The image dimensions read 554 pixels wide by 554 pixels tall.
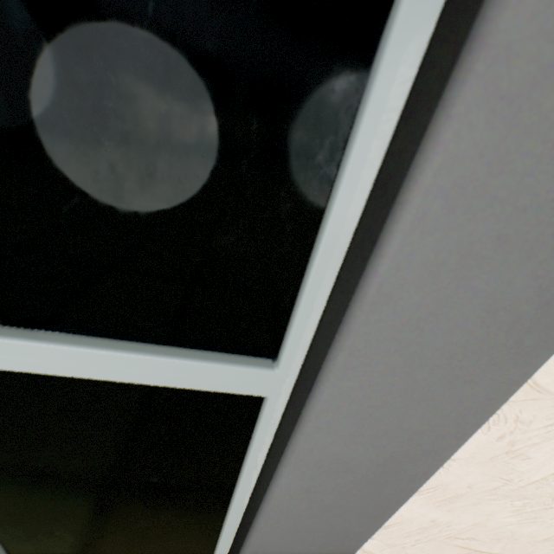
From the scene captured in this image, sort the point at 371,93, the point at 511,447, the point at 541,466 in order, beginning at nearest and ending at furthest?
1. the point at 371,93
2. the point at 511,447
3. the point at 541,466

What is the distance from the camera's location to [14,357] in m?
0.42

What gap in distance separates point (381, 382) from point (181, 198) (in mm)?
357

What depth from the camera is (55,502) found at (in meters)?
0.71

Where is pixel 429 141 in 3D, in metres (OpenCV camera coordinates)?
(0.13, -0.11, 0.23)

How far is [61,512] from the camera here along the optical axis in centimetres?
74

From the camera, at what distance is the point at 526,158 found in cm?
24

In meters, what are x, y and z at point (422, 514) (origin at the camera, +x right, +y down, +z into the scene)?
(0.36, 0.59, 0.69)

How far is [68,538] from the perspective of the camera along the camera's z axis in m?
0.82

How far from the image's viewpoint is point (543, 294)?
0.32 metres

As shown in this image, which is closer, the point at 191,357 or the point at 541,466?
the point at 191,357

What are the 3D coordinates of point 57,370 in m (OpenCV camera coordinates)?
(-0.35, 0.15, 0.44)

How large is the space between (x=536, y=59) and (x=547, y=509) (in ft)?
3.46

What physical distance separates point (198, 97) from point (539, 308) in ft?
1.49

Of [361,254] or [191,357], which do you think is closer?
[361,254]

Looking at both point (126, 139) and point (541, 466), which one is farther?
point (541, 466)

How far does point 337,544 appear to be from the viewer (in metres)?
0.68

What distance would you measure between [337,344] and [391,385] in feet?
0.37

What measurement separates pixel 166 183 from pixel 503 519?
113 centimetres

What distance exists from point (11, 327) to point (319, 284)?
0.47 meters

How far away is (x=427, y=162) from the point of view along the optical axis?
0.78ft

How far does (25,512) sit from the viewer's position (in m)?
0.73

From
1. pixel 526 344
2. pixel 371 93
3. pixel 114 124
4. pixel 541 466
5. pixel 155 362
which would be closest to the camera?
pixel 371 93
